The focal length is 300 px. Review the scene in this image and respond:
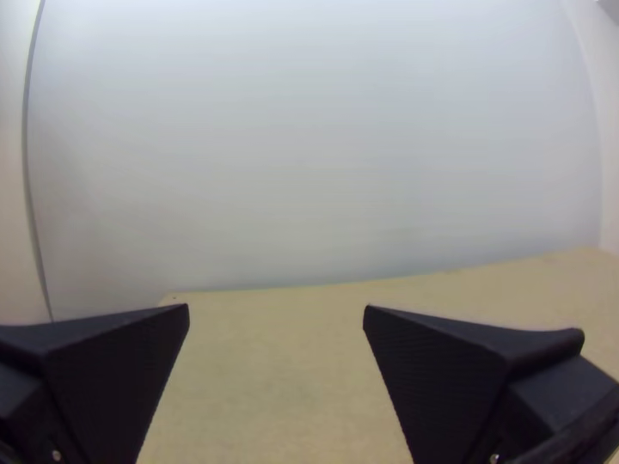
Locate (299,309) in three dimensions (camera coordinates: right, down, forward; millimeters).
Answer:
(-13, 112, 416)

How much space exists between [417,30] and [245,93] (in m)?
0.428

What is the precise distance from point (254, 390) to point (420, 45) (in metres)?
0.720

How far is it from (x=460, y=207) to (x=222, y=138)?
545 mm

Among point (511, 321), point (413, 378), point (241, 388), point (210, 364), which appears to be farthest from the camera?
point (511, 321)

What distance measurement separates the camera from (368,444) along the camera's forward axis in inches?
7.22

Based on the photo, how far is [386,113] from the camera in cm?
56.9

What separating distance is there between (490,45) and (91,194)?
1.054 m

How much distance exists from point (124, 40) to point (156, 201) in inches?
15.11

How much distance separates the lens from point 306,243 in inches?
23.55

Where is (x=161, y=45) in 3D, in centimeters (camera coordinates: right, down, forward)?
(-29.6, -39.6, 47.4)

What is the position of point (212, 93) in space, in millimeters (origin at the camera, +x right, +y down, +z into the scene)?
(-182, -274, 513)

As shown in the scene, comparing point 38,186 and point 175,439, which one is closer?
point 175,439

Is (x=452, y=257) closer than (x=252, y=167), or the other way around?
(x=252, y=167)

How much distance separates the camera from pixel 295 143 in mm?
556

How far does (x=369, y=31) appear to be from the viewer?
1.730 ft

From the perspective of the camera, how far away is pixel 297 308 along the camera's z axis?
424mm

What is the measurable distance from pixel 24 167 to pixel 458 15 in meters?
1.170

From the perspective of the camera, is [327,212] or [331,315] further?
[327,212]

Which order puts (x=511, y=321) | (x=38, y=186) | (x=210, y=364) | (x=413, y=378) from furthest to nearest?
(x=38, y=186) > (x=511, y=321) > (x=210, y=364) > (x=413, y=378)

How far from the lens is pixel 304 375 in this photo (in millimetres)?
274

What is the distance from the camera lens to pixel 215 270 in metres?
0.582

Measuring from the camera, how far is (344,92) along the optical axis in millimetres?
549
